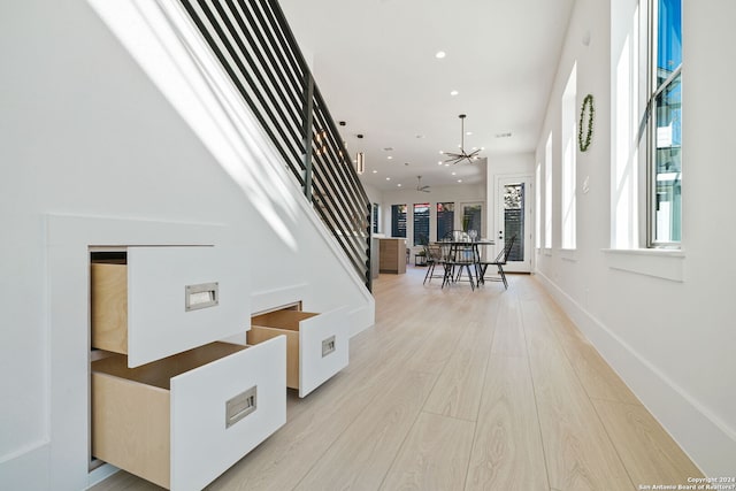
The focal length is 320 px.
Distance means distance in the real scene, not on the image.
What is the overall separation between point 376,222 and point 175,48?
12575 mm

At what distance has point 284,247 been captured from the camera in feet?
5.81

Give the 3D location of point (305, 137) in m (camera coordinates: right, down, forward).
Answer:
(-0.40, -0.69, 2.08)

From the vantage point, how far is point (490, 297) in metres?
4.34

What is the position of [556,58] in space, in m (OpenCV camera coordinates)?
(2.36, -2.35, 4.08)

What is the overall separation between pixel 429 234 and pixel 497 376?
1168 centimetres

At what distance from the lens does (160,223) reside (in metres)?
1.12

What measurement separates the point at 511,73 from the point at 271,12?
375 centimetres

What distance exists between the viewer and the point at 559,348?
2.16 meters

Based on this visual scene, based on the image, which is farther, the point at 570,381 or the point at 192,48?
the point at 570,381

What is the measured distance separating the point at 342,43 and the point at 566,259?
11.5 ft

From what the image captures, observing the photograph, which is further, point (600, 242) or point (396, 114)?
point (396, 114)

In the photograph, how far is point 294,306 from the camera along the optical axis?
1.87 m

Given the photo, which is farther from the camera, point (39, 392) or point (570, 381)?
point (570, 381)

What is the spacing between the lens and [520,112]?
18.8ft

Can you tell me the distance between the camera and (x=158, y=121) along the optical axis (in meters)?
1.11

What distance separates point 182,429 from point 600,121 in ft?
9.34

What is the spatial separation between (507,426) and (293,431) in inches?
31.1

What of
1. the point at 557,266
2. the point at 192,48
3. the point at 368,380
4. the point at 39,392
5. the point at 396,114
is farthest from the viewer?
the point at 396,114

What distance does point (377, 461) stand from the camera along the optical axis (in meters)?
1.01

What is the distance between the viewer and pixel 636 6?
6.32 ft

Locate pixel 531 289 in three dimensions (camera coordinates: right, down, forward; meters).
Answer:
(2.63, 0.70, 5.22)

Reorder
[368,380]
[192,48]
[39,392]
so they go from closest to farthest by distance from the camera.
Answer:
[39,392]
[192,48]
[368,380]
